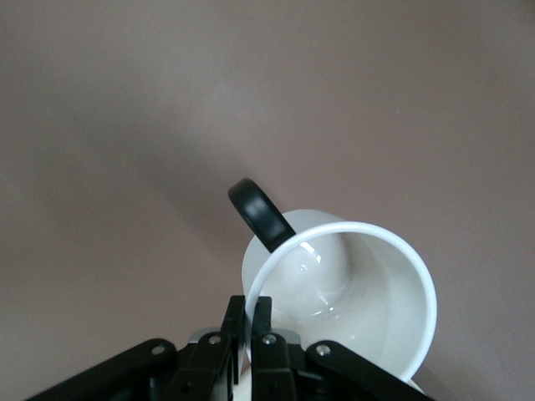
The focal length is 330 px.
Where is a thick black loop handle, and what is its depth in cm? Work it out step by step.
Position in the image: (257, 209)
Endpoints: (247, 223), (273, 203)
Span in the image = √((273 − 247)² + (223 − 203)²) = 33 px
Physical span ≈ 1.5 cm
Distance = focal length × physical span ÷ span in the image = 330 × 1.5 ÷ 33 = 15.0 cm
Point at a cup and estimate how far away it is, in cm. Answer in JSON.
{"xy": [344, 281], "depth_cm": 22.2}
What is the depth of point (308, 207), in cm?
39.2
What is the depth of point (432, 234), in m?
0.38
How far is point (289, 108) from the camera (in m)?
0.40
